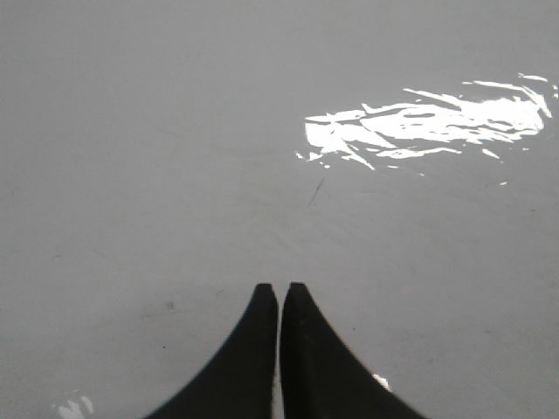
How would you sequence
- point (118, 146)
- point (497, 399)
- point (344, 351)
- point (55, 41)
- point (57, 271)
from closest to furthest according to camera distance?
point (344, 351), point (497, 399), point (57, 271), point (118, 146), point (55, 41)

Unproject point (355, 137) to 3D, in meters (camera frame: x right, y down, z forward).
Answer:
(0.039, -0.028, 0.224)

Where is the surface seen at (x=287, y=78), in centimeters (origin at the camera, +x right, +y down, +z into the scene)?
(0.4, -6.3, 23.9)

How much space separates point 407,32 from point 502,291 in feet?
0.48

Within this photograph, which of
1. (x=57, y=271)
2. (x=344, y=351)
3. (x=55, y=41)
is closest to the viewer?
(x=344, y=351)

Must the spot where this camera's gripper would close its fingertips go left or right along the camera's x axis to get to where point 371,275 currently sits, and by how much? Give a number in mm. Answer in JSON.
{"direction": "right", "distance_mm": 42}

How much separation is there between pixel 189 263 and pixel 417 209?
0.11 meters

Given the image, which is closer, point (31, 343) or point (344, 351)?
point (344, 351)

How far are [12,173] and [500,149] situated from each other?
9.78 inches

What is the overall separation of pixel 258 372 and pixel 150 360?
5.22 inches

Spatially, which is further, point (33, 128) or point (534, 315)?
point (33, 128)

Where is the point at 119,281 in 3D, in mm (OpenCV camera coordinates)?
(-75, 42, 201)

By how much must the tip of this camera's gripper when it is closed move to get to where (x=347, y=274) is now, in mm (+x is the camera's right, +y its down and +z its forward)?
(31, 5, 82)

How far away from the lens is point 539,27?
9.37 inches

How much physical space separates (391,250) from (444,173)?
0.158 ft

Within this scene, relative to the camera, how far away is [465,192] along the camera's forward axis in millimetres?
209

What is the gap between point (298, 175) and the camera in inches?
8.57

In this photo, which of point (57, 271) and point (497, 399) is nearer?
point (497, 399)

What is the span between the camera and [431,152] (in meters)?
0.22

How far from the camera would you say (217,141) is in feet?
0.75

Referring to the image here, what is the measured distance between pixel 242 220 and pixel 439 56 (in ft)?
0.46

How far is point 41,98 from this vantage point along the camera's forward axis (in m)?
0.24

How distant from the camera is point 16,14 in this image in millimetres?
266

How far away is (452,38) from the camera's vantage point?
0.24 m

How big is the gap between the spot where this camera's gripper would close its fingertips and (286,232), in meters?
0.09

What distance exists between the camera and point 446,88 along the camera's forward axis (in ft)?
0.75

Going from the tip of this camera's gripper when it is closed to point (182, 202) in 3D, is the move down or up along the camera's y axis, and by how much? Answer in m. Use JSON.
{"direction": "up", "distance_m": 0.028}
